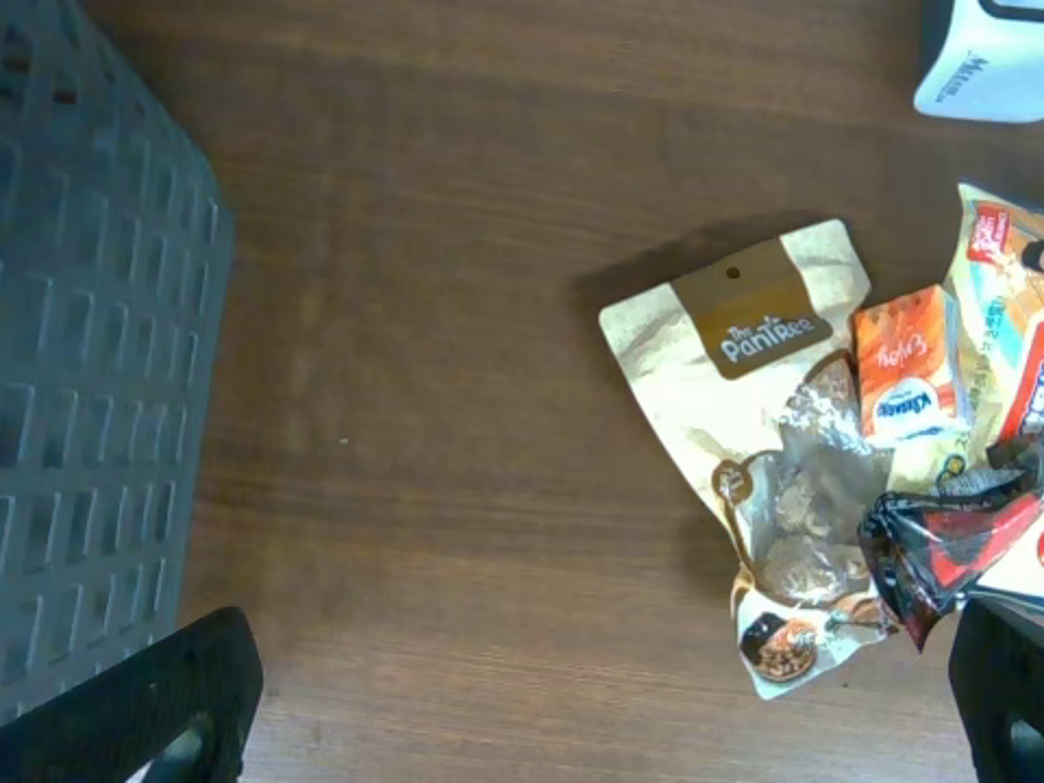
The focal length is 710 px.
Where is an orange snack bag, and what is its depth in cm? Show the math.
Location: (905, 329)
Edge pixels: (899, 298), (917, 436)
Apparent size = sqrt((917 - 899)**2 + (436 - 298)**2) = 139 px
Real size ~ 7.4 cm
Distance from the camera = focal length * real size / apparent size = 710 * 7.4 / 139 = 37.8 cm
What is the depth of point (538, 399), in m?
0.40
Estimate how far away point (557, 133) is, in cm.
41.5
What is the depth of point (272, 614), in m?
0.38
